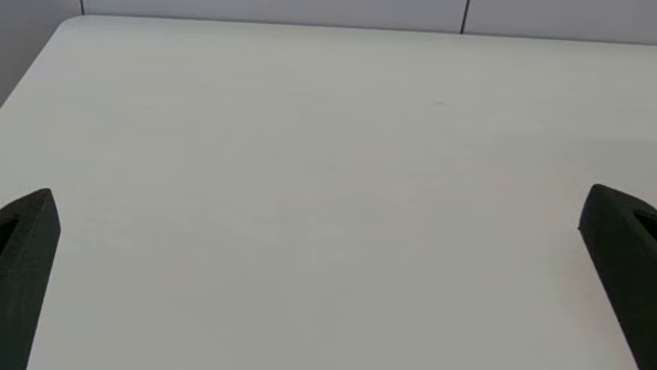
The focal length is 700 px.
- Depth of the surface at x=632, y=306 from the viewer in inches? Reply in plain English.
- Somewhere near 4.4 inches.
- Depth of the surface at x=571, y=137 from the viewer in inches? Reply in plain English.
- Somewhere near 22.6 inches.
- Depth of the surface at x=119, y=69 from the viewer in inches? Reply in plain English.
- Somewhere near 23.4 inches.
